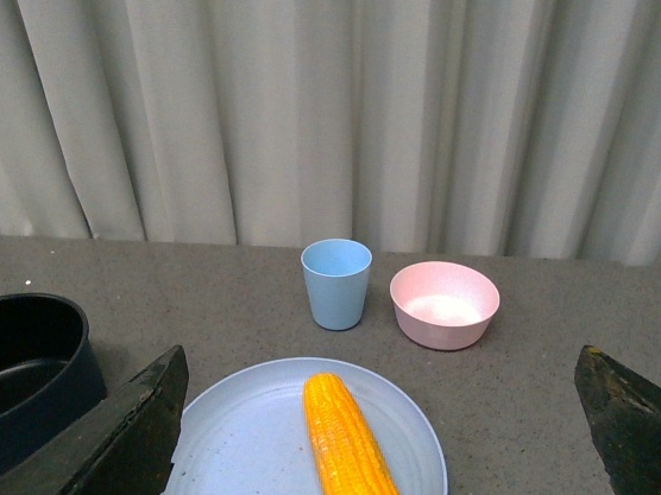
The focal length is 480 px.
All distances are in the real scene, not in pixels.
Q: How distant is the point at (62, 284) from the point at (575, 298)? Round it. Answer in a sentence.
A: The estimated distance from the point at (62, 284) to the point at (575, 298) is 67cm.
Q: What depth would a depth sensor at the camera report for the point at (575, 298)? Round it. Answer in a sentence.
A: The point at (575, 298) sits 59cm from the camera.
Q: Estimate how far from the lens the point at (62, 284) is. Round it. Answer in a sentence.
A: The camera is separated from the point at (62, 284) by 64cm.
